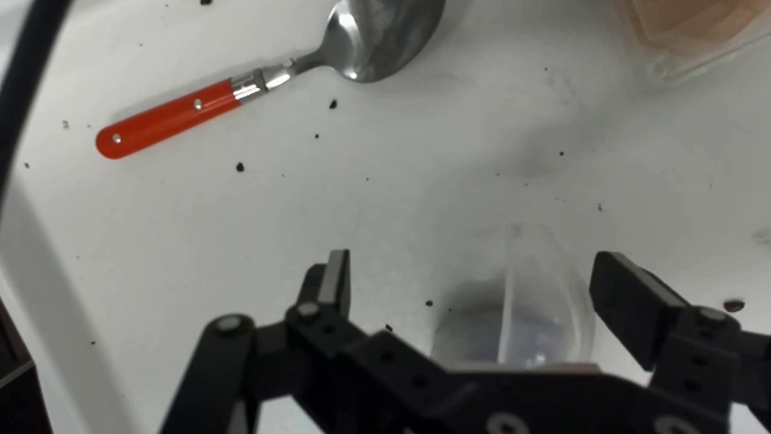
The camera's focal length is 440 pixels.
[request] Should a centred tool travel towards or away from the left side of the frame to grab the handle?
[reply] towards
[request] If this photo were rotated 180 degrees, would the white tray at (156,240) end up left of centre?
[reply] no
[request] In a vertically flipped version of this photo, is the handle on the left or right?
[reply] left
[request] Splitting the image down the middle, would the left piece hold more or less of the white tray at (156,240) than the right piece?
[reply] more
